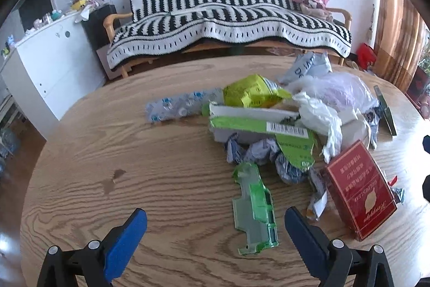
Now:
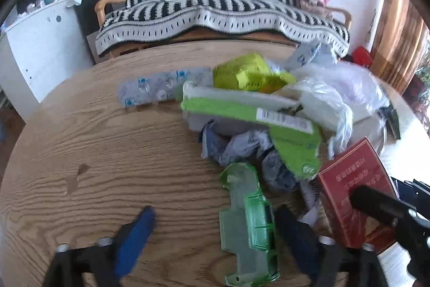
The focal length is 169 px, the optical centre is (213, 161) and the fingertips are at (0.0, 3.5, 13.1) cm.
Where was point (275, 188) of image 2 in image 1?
[287, 179]
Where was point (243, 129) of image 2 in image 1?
[258, 138]
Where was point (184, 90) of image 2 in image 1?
[210, 110]
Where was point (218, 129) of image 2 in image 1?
[240, 139]
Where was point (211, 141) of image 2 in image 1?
[235, 148]
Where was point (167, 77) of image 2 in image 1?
[187, 98]
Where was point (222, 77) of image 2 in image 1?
[231, 98]
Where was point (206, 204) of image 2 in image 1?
[222, 195]
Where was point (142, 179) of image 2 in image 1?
[172, 179]
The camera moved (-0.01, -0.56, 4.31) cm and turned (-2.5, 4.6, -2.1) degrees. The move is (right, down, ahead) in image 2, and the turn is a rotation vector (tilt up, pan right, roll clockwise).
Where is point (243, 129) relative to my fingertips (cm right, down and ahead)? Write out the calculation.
Same point in image 1: (258, 138)
Lens distortion: small
Corrected for the turn = (258, 138) rotated by (2.5, -4.6, 2.1) degrees = (245, 132)
Parallax in y = 132 − 129 = 3 px, too small to triangulate
Depth ≈ 11.3 cm
Right of the camera = (x − centre x) × depth / focal length = (243 − 213) × 11.3 / 169 = 2.0 cm
Down from the camera = (y − centre y) × depth / focal length = (129 − 161) × 11.3 / 169 = -2.1 cm
From the fingertips = (right, down, depth) − fingertips = (2.0, -2.1, 11.3) − (0.0, 3.5, 13.1) = (2.0, -5.6, -1.8) cm
Is that point where the fingertips would close? no
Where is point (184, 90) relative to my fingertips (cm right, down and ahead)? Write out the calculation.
Same point in image 1: (210, 110)
Lens distortion: too large to triangulate
Depth ≈ 12.1 cm
Right of the camera ≈ -2.3 cm
Down from the camera ≈ -5.5 cm
From the fingertips = (right, down, depth) − fingertips = (-2.3, -5.5, 12.1) − (0.0, 3.5, 13.1) = (-2.3, -9.0, -1.0) cm
Is that point where the fingertips would close? no
